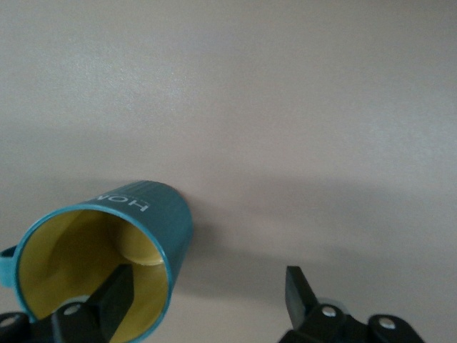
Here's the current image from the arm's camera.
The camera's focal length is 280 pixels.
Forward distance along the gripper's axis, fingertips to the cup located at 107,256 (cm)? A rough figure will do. 6 centimeters
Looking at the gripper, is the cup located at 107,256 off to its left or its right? left
